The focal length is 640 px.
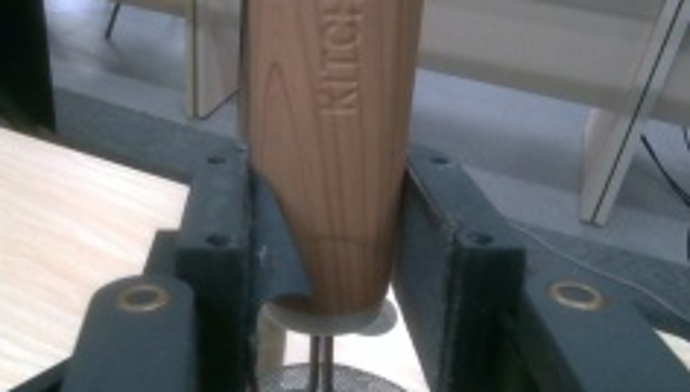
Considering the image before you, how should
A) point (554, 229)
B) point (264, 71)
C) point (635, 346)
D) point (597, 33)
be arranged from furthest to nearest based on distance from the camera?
point (554, 229) → point (597, 33) → point (264, 71) → point (635, 346)

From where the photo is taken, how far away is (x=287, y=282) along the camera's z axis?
8.4 centimetres

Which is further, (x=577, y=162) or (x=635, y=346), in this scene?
(x=577, y=162)

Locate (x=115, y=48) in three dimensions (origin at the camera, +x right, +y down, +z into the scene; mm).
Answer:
(-878, -565, 2314)

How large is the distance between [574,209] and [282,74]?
1.855 meters

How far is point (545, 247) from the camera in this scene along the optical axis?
1693 mm

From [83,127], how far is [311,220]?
6.355 feet

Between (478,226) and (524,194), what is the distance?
185.0 cm

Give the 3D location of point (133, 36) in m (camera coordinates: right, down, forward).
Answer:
(-0.842, -0.633, 2.408)

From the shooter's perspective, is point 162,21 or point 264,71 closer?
point 264,71

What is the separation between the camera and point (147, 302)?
0.069 m

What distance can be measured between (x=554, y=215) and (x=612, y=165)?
0.703 ft

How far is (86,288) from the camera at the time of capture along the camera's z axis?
1.567 ft

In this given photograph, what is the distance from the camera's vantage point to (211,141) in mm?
1862

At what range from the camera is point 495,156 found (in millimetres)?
2012

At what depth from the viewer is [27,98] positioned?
4.591 ft

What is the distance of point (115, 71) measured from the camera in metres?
2.155

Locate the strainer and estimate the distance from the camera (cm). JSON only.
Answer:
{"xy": [343, 51], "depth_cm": 8.6}
